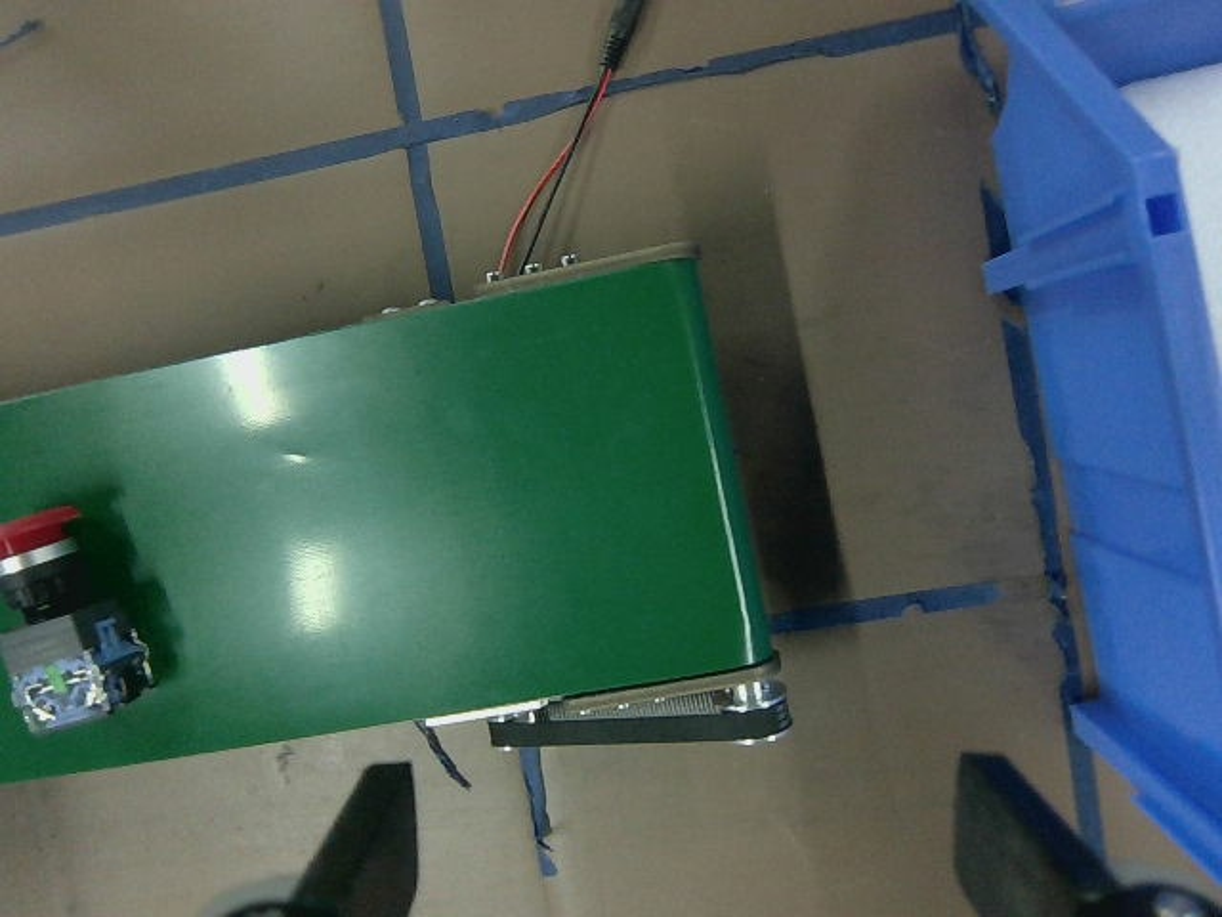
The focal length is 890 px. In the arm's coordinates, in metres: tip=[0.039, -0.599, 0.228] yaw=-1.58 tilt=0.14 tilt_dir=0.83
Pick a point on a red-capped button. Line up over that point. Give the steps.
Red-capped button: pixel (41, 530)
Spot straight below the gripper: (697, 610)
Offset right in the picture ≈ -0.243 m
Offset up in the picture ≈ 0.033 m
Picture right, in the arm's axes = (cos(yaw), sin(yaw)) = (cos(-1.58), sin(-1.58)) = (-0.009, -1.000)
Picture up, in the arm's axes = (-sin(yaw), cos(yaw)) = (1.000, -0.009)
Move = offset right · picture right + offset up · picture up = -0.243 · (-0.009, -1.000) + 0.033 · (1.000, -0.009) = (0.035, 0.243) m
Target = tip + move = (0.039, -0.599) + (0.035, 0.243) = (0.074, -0.356) m
Length of the move = √(0.035² + 0.243²) = 0.246 m
Lined up before moving (within 0.02 m)? 0.246 ≥ 0.02, so no
